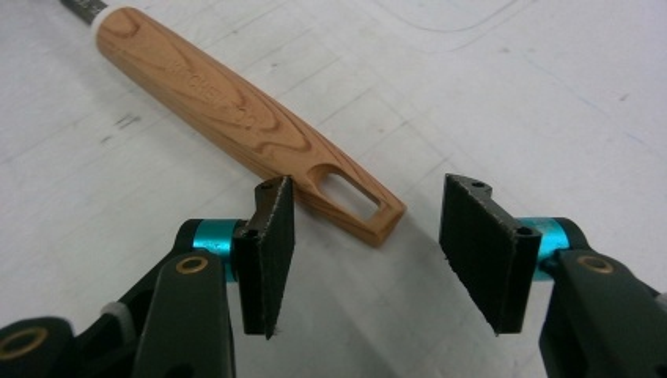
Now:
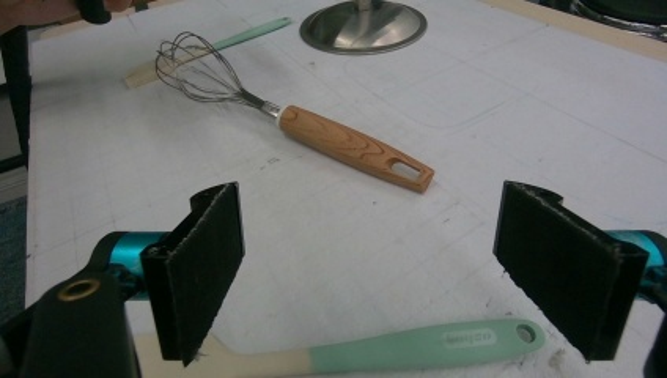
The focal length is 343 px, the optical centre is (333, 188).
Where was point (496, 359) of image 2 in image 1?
out of view
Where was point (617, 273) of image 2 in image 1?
on the gripper
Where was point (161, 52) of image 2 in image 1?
out of view
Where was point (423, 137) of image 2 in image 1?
[416, 56]
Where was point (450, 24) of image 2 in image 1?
out of view
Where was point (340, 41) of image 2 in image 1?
out of view
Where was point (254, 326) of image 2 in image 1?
out of view
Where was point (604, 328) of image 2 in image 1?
on the gripper
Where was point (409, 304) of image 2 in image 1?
out of view
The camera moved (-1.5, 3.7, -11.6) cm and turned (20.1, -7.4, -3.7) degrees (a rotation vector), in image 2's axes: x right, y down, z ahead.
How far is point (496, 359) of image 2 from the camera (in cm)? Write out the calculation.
Match in image 1: out of view, so can't triangulate
Depth by eye: about 14.5 cm
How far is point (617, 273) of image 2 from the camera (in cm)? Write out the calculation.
Match in image 1: it moves with the camera, so can't triangulate
Depth by eye: about 6.1 cm
